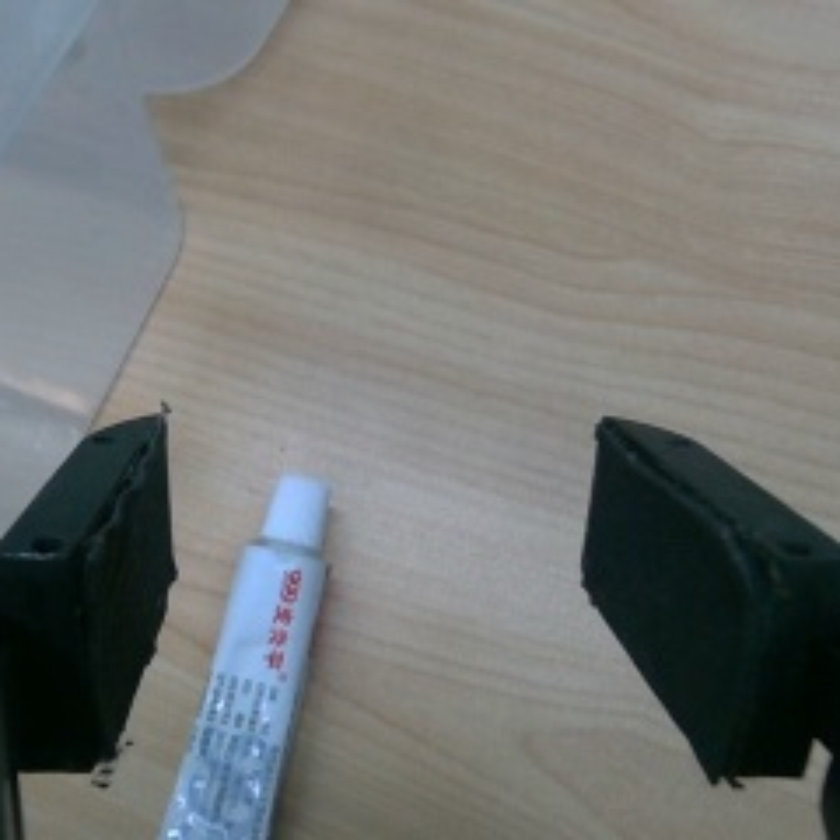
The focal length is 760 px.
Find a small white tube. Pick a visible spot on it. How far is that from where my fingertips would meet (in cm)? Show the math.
Where the fingertips would meet: pixel (374, 463), depth: about 11.2 cm
Small white tube: pixel (253, 698), depth: about 16.4 cm
Forward = object depth - fingertip depth = 16.4 - 11.2 = 5.2 cm
Right of the fingertips: about -2.2 cm
Down from the fingertips: about 5.4 cm
Total distance = sqrt(forward^2 + right^2 + down^2) = sqrt(5.2^2 + (-2.2)^2 + 5.4^2) = 7.8 cm
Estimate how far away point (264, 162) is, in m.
0.233
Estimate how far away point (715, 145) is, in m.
0.225
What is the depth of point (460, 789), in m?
0.171
